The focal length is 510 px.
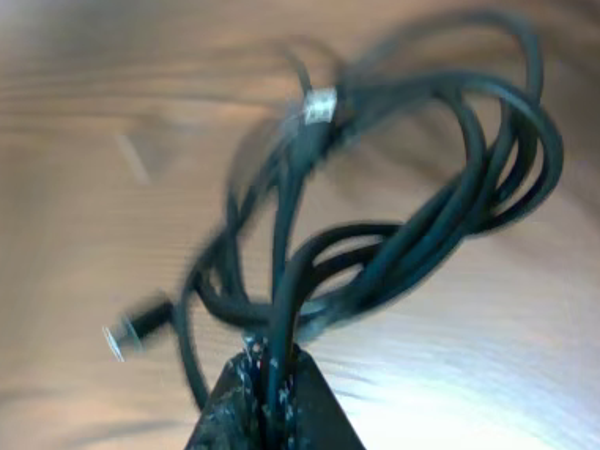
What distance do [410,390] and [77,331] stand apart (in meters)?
0.227

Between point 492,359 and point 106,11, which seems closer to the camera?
point 492,359

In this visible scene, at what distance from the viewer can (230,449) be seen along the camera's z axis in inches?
2.57

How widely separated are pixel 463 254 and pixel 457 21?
10.9 cm

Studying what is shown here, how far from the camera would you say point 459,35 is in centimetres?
24.3

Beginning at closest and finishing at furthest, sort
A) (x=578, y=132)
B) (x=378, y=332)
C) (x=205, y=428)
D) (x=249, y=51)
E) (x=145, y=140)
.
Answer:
(x=205, y=428) → (x=578, y=132) → (x=378, y=332) → (x=249, y=51) → (x=145, y=140)

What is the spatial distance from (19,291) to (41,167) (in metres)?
0.097

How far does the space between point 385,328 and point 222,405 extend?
17.9 cm

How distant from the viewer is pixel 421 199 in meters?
0.245

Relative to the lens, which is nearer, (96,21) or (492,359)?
(492,359)

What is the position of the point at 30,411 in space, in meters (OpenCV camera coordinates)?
(-0.196, 0.136, 0.356)

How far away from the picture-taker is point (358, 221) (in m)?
0.257

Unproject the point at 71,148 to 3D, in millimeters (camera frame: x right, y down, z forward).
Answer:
(-167, -56, 359)

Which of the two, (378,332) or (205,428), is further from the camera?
(378,332)

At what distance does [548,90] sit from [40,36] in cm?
36.6

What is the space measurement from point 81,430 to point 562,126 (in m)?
0.331

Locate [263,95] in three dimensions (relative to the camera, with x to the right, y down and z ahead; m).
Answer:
(-0.021, -0.074, 0.289)

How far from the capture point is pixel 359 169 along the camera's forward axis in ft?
0.851

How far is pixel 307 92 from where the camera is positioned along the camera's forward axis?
0.276 meters

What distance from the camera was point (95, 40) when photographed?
0.357 m

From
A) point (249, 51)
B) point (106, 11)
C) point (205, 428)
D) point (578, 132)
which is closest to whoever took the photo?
point (205, 428)

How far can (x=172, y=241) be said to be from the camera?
0.310 metres

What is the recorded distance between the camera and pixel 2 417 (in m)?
0.370
